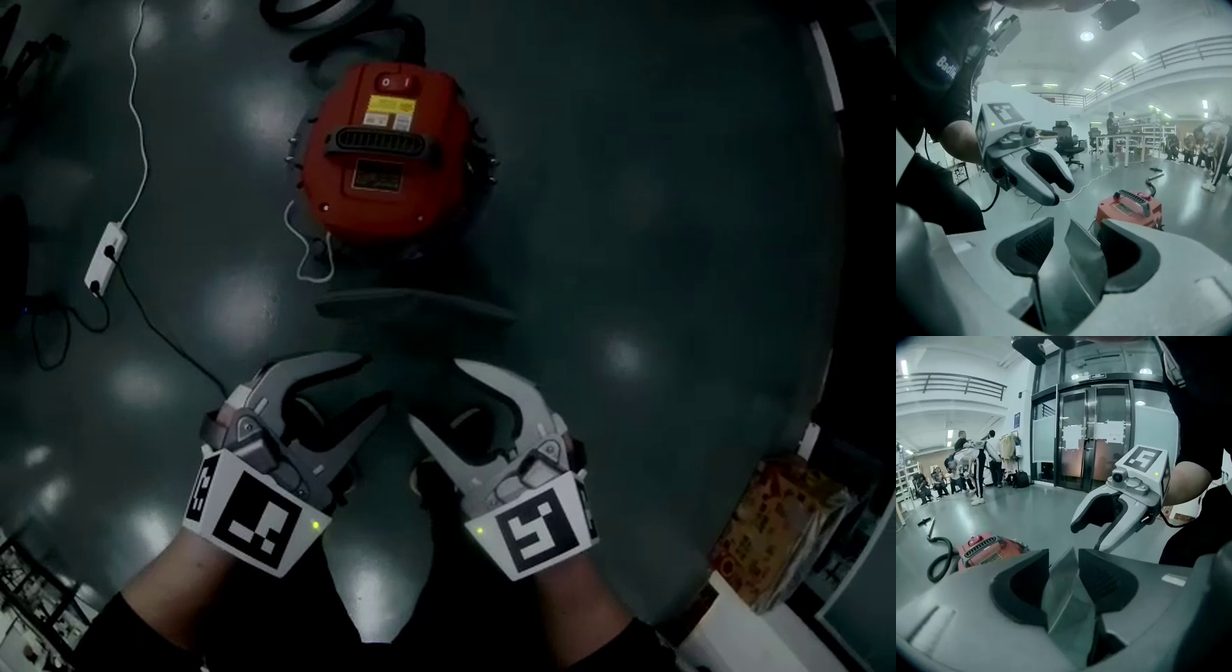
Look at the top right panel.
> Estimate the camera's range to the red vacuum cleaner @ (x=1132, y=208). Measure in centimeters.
24.8
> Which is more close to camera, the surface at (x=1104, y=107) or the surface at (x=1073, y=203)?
surface at (x=1073, y=203)
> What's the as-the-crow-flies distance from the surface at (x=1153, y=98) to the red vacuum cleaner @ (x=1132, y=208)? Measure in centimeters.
474.0
